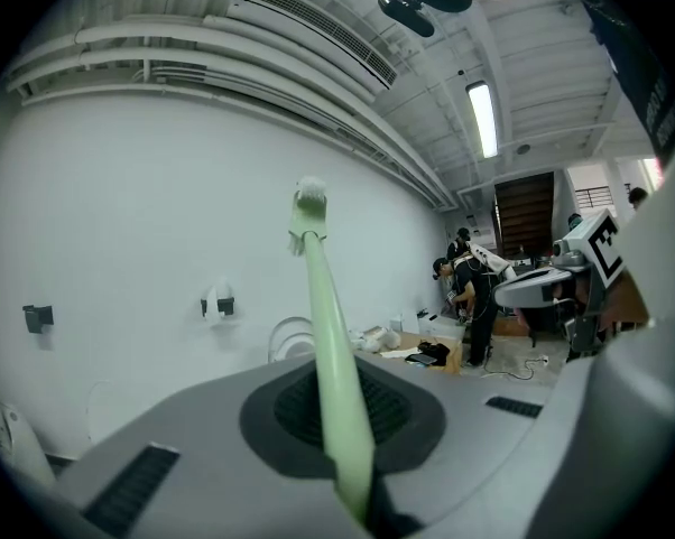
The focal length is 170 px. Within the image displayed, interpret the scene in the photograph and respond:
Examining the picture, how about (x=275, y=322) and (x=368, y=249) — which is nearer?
(x=275, y=322)

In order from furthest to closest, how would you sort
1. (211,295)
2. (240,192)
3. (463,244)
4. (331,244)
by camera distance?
(463,244) > (331,244) > (240,192) > (211,295)

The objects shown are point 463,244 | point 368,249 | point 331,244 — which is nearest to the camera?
point 331,244

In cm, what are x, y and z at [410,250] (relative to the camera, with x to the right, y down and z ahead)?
(106.6, -27.9, 234.2)

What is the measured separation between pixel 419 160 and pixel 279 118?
165.9 centimetres

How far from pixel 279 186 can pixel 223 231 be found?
20.18 inches

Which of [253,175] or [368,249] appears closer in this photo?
[253,175]

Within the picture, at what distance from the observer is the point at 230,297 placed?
798mm

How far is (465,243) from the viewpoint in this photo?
2727mm

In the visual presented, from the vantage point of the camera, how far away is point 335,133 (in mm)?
1445

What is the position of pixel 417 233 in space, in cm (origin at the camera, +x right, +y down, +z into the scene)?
(131.3, -59.1, 260.0)

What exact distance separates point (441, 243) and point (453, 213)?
4.622 feet

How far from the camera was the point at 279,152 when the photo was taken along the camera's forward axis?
3.654ft

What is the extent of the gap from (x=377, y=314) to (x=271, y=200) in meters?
1.398

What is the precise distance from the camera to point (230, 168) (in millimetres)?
875

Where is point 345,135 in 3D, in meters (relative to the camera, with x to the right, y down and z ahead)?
(0.093, -1.432, 1.524)

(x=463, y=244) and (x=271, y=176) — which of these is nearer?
(x=271, y=176)

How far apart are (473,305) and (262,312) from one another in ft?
6.675

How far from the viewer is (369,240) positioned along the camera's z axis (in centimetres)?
170.3

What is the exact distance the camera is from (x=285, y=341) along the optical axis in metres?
0.809

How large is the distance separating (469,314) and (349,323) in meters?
1.427

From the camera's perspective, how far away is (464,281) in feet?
5.250

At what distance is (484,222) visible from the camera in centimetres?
377.7
